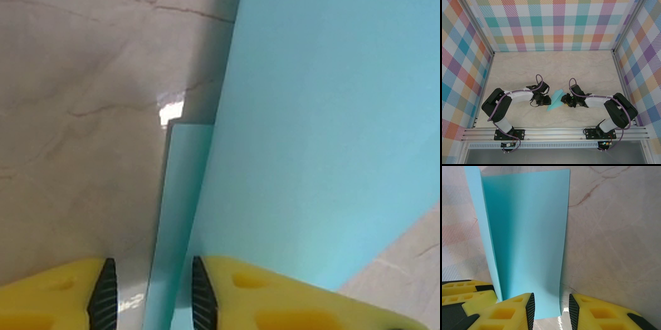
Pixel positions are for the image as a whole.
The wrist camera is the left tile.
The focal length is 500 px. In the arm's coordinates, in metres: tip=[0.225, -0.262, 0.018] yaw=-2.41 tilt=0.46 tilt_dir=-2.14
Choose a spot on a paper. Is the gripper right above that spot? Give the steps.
Paper: pixel (357, 16)
Where the gripper would land: (145, 269)
Offset right in the image ≈ 0.040 m
Offset up in the image ≈ 0.047 m
Image right, in the arm's axes = (cos(yaw), sin(yaw)) = (cos(-2.41), sin(-2.41)) = (-0.744, -0.668)
Image up, in the arm's axes = (-sin(yaw), cos(yaw)) = (0.668, -0.744)
Move = offset right × image right + offset up × image up = 0.040 × (-0.744, -0.668) + 0.047 × (0.668, -0.744) = (0.002, -0.062) m
Goal = tip + move = (0.225, -0.262) + (0.002, -0.062) = (0.227, -0.324) m
Distance to move = √(0.002² + (-0.062)²) = 0.062 m
Lined up (within 0.02 m)? 0.062 ≥ 0.02, so no
